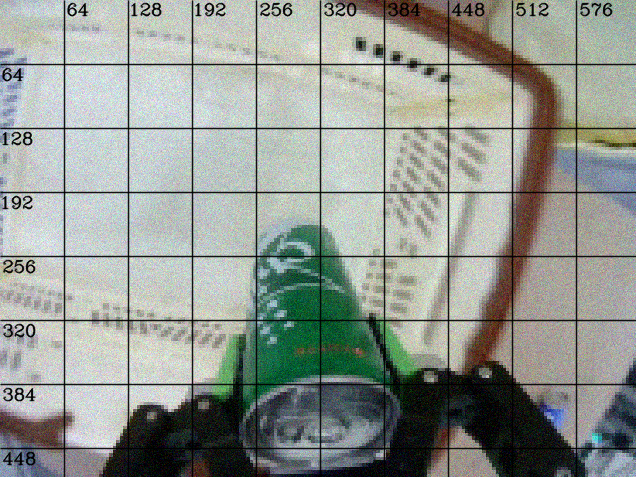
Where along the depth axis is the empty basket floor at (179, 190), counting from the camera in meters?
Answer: The depth is 0.312 metres.
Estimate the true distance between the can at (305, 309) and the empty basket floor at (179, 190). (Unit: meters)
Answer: roughly 0.236 metres
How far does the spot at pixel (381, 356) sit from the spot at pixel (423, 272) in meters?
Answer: Roughly 0.133 metres.
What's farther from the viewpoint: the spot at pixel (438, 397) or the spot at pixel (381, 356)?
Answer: My answer is the spot at pixel (381, 356).
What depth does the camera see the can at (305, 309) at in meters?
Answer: Estimated at 0.125 metres.
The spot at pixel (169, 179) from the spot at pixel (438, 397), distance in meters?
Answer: Close to 0.293 metres.
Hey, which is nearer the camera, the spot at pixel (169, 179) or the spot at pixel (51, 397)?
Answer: The spot at pixel (51, 397) is in front.
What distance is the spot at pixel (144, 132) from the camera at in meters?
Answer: Its depth is about 0.292 metres.
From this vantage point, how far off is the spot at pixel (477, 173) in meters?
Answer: Roughly 0.200 metres from the viewpoint.
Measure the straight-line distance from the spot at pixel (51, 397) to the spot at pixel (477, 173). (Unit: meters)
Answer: I'd say 0.298 metres.
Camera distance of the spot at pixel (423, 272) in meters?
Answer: The camera is 0.244 metres from the spot at pixel (423, 272).
